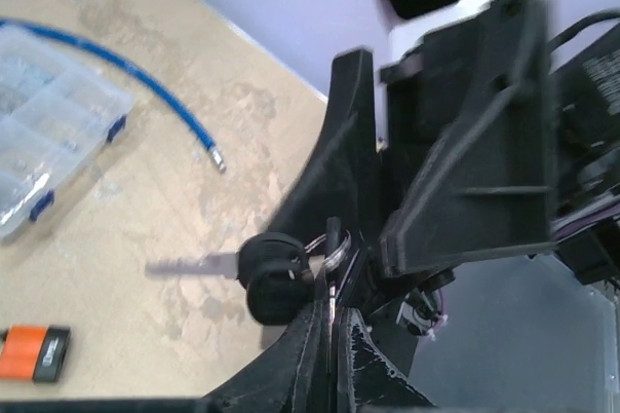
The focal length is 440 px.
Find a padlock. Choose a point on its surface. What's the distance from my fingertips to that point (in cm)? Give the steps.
Where the fingertips would meet: at (332, 313), depth: about 14.8 cm
Padlock: at (31, 360), depth: about 35.0 cm
Forward = object depth - fingertip depth = 35.0 - 14.8 = 20.2 cm
Right of the fingertips: about -25.3 cm
Down from the fingertips: about 7.1 cm
Distance = sqrt(forward^2 + right^2 + down^2) = sqrt(20.2^2 + (-25.3)^2 + 7.1^2) = 33.1 cm
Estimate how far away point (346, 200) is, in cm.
20.4
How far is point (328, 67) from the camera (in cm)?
72.9
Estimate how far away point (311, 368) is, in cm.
9.1
